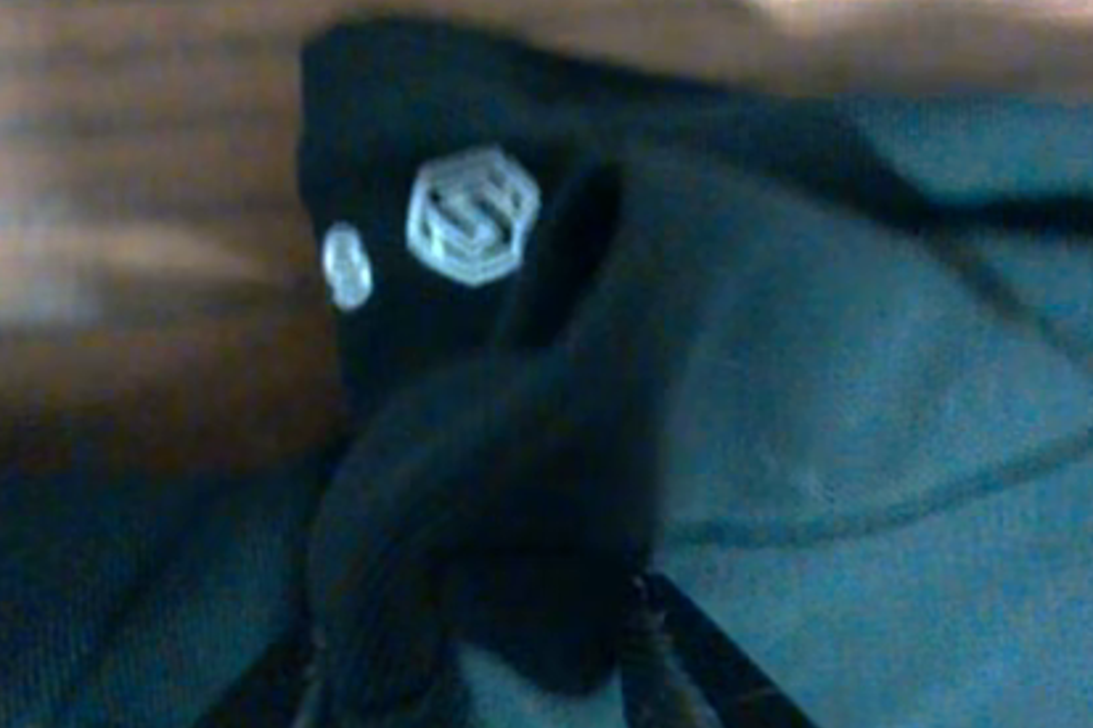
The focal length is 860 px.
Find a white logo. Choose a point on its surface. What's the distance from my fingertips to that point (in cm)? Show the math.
Where the fingertips would meet: pixel (492, 621), depth ≈ 9.5 cm
White logo: pixel (475, 207), depth ≈ 11.3 cm
Ahead = object depth - fingertip depth = 11.3 - 9.5 = 1.8 cm
Right of the fingertips ≈ -0.2 cm
Down from the fingertips ≈ -4.8 cm
Distance = sqrt(ahead^2 + right^2 + down^2) = sqrt(1.8^2 + (-0.2)^2 + (-4.8)^2) = 5.1 cm
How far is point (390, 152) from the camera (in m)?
0.117
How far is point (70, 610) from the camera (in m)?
0.110
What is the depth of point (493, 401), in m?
0.106
